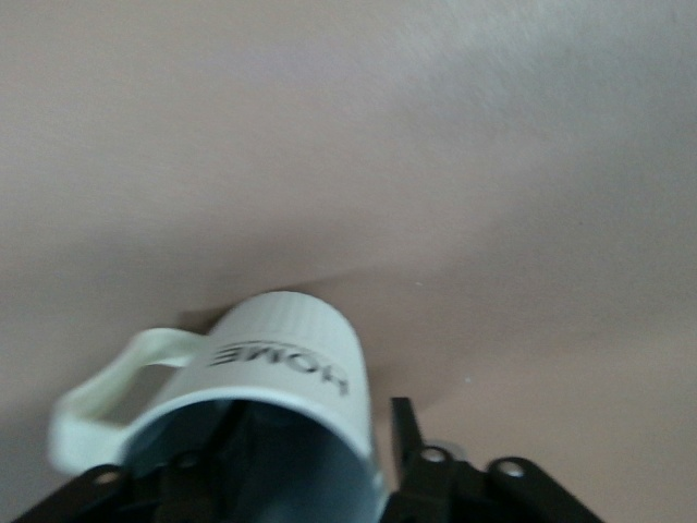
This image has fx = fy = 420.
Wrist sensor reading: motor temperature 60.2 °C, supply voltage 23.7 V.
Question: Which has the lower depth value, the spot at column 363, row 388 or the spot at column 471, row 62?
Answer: the spot at column 363, row 388

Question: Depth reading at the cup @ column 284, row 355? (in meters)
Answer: about 0.141 m

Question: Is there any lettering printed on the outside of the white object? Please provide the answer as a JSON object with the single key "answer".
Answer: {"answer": "yes"}

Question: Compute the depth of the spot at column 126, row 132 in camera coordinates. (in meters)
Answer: about 0.190 m

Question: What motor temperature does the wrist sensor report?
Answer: The wrist sensor reports a motor temperature of 60.2 °C.

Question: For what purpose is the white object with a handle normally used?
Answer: It is normally used for holding and drinking beverages such as coffee or tea.

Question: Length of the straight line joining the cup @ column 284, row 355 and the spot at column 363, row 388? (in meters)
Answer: about 0.038 m

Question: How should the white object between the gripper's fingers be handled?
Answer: It should be gripped firmly but gently and set down softly, as it may chip or break if dropped.

